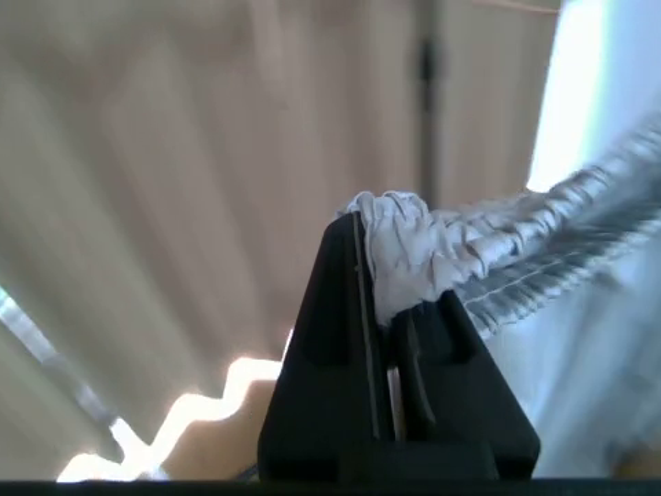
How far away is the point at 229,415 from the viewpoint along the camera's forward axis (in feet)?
3.511

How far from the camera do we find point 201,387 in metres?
1.037

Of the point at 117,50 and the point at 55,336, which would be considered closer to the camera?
the point at 117,50

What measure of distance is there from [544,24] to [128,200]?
3.342 ft

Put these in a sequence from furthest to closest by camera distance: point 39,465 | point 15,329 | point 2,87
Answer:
point 39,465, point 15,329, point 2,87

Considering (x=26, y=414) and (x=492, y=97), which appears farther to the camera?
(x=492, y=97)

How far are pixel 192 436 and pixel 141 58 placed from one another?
810 mm

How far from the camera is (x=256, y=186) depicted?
873 mm

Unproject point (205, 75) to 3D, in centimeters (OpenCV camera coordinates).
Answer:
(-19.7, -27.4, 71.2)

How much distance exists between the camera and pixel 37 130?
623 millimetres

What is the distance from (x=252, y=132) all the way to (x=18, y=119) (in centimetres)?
34.8

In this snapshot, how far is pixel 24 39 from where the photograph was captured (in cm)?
57.1

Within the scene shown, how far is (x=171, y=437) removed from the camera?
1040mm

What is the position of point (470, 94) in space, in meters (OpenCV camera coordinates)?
(0.328, -0.362, 1.053)

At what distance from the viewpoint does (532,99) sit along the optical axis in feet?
3.901

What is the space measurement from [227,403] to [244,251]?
41.1 centimetres

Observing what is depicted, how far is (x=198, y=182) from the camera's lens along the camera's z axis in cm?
78.2

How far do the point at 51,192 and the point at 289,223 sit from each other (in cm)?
43.6

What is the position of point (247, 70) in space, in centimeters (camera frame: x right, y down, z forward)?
(-13.8, -29.4, 74.8)

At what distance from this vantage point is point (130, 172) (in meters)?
0.729

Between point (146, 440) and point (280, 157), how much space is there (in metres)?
0.717

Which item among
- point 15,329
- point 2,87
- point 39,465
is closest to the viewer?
point 2,87
